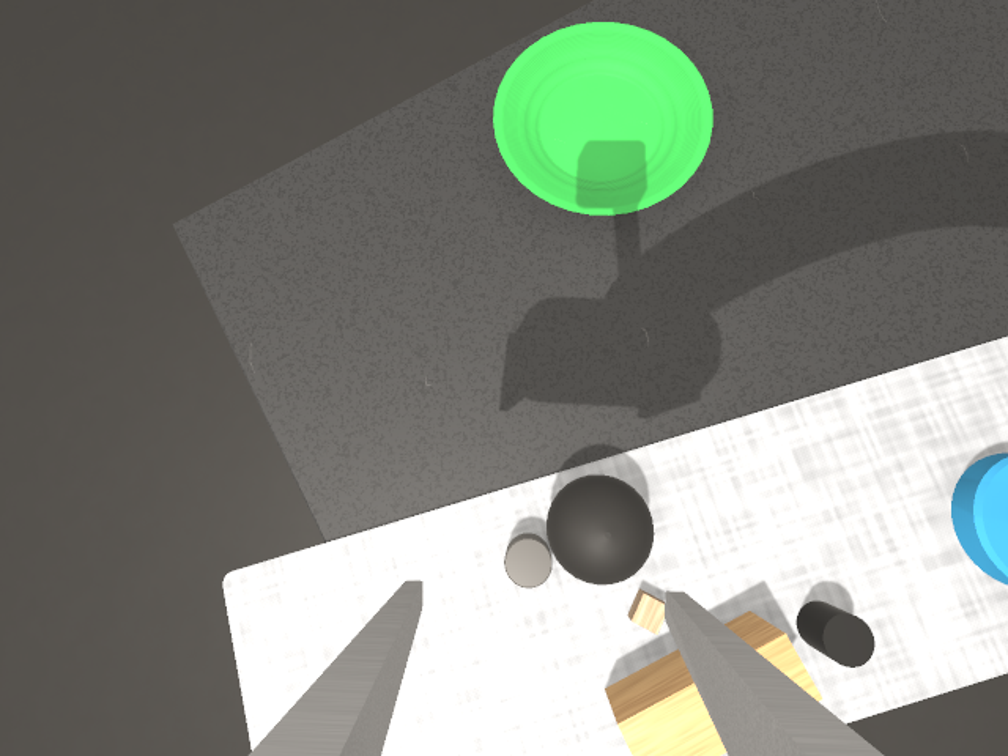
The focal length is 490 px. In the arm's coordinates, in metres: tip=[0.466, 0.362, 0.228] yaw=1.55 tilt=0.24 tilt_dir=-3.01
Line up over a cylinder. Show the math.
Cylinder: at (528, 561)
Where the gripper would land: (533, 532)
Gap right in the picture ≈ -0.004 m
Gap up in the picture ≈ -0.014 m
Picture right, in the arm's axes = (cos(yaw), sin(yaw)) = (cos(1.55), sin(1.55)) = (0.021, 1.000)
Picture up, in the arm's axes = (-sin(yaw), cos(yaw)) = (-1.000, 0.021)
Move = gap right × picture right + gap up × picture up = -0.004 × (0.021, 1.000) + (-0.014) × (-1.000, 0.021) = (0.014, -0.004) m
Target = tip + move = (0.466, 0.362) + (0.014, -0.004) = (0.480, 0.358) m
Length of the move = √(0.014² + (-0.004)²) = 0.015 m
Lined up before the move (within 0.02 m)? 0.015 < 0.02, so yes
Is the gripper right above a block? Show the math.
Block: at (648, 611)
Where the gripper would land: (533, 532)
Gap right in the picture ≈ 0.075 m
Gap up in the picture ≈ -0.044 m
Picture right, in the arm's axes = (cos(yaw), sin(yaw)) = (cos(1.55), sin(1.55)) = (0.021, 1.000)
Picture up, in the arm's axes = (-sin(yaw), cos(yaw)) = (-1.000, 0.021)
Move = gap right × picture right + gap up × picture up = 0.075 × (0.021, 1.000) + (-0.044) × (-1.000, 0.021) = (0.046, 0.074) m
Target = tip + move = (0.466, 0.362) + (0.046, 0.074) = (0.512, 0.436) m
Length of the move = √(0.046² + 0.074²) = 0.087 m
Lined up (within 0.02 m)? 0.087 ≥ 0.02, so no
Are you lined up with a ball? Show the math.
Ball: at (600, 529)
Where the gripper would land: (533, 532)
Gap right in the picture ≈ 0.036 m
Gap up in the picture ≈ 0.012 m
Picture right, in the arm's axes = (cos(yaw), sin(yaw)) = (cos(1.55), sin(1.55)) = (0.021, 1.000)
Picture up, in the arm's axes = (-sin(yaw), cos(yaw)) = (-1.000, 0.021)
Move = gap right × picture right + gap up × picture up = 0.036 × (0.021, 1.000) + 0.012 × (-1.000, 0.021) = (-0.011, 0.036) m
Target = tip + move = (0.466, 0.362) + (-0.011, 0.036) = (0.455, 0.398) m
Length of the move = √((-0.011)² + 0.036²) = 0.038 m
Lined up (within 0.02 m)? 0.038 ≥ 0.02, so no
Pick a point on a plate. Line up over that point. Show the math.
Plate: at (602, 118)
Where the gripper would land: (533, 532)
Gap right in the picture ≈ 0.047 m
Gap up in the picture ≈ 0.325 m
Picture right, in the arm's axes = (cos(yaw), sin(yaw)) = (cos(1.55), sin(1.55)) = (0.021, 1.000)
Picture up, in the arm's axes = (-sin(yaw), cos(yaw)) = (-1.000, 0.021)
Move = gap right × picture right + gap up × picture up = 0.047 × (0.021, 1.000) + 0.325 × (-1.000, 0.021) = (-0.324, 0.054) m
Target = tip + move = (0.466, 0.362) + (-0.324, 0.054) = (0.142, 0.416) m
Length of the move = √((-0.324)² + 0.054²) = 0.328 m
Lined up before the move (within 0.02 m)? 0.328 ≥ 0.02, so no
